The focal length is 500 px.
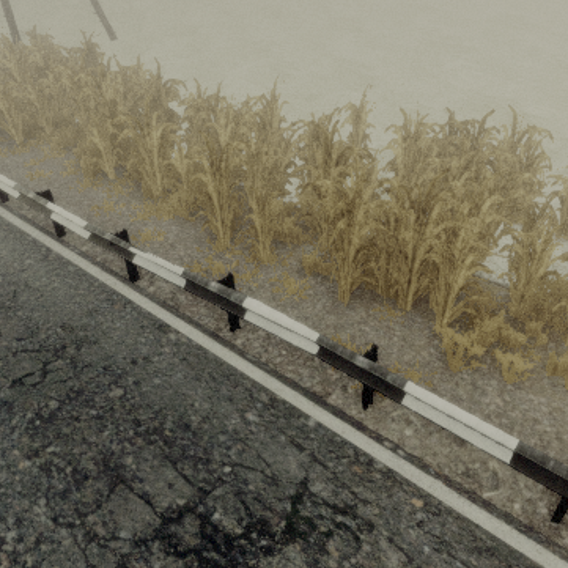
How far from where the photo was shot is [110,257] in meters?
8.06

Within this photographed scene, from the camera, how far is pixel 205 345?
6.29 meters

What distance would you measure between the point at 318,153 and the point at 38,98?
813 centimetres

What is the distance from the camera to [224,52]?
66.6 feet

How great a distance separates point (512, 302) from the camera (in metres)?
6.45

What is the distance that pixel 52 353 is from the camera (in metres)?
6.18

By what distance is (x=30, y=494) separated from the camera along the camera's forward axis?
471 cm

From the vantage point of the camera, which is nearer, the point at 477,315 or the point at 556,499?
the point at 556,499

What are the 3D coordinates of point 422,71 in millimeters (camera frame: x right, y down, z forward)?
(4862, -7493, 17523)

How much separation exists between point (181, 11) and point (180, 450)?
1104 inches

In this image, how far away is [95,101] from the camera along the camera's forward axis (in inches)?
411

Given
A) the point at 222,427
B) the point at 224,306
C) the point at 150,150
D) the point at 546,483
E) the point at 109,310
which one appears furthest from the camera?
the point at 150,150

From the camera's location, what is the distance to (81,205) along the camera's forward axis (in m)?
9.52

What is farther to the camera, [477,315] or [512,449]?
[477,315]

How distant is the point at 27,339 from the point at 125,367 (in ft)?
4.75

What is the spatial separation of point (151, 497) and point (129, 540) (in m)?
0.40

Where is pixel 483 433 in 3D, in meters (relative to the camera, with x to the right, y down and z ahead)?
(1.68, 1.25, 4.26)

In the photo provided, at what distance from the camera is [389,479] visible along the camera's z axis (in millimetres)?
4810

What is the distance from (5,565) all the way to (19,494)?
2.08ft

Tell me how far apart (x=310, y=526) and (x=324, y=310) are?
121 inches

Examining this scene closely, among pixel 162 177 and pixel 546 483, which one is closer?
pixel 546 483

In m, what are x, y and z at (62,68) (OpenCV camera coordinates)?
(-4.83, -4.70, 10.87)

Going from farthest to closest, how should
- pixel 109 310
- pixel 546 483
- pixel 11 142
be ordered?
1. pixel 11 142
2. pixel 109 310
3. pixel 546 483
